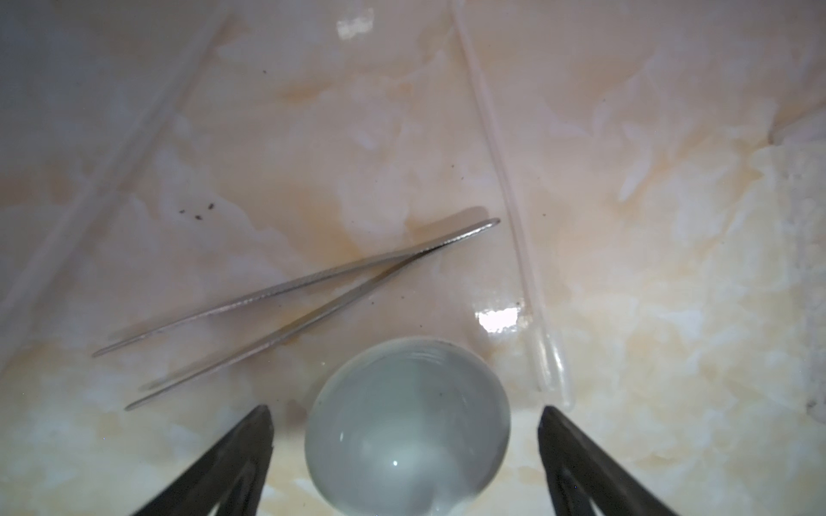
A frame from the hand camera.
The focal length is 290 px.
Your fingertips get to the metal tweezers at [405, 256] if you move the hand 0 cm to the right, 4 cm up and 3 cm forward.
